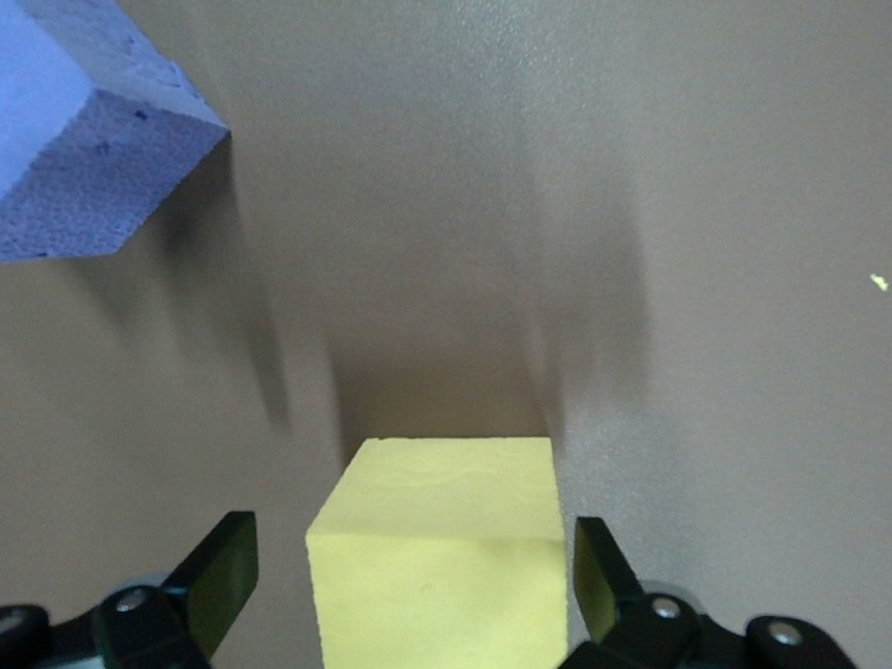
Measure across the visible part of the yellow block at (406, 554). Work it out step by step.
Physical span: about 6.1 cm
Opposite edges: (310, 555), (563, 553)
Span in the image = sqrt((563 - 310)^2 + (555 - 553)^2) = 253 px
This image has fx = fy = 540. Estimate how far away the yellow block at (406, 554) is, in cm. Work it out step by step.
Distance from the camera = focal length * physical span / span in the image = 540 * 6.1 / 253 = 13.0 cm
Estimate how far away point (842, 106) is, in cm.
15.0
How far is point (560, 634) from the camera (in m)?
0.129
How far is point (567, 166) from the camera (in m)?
0.162
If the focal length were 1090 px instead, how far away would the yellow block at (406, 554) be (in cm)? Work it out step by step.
Distance from the camera = focal length * physical span / span in the image = 1090 * 6.1 / 253 = 26.3 cm
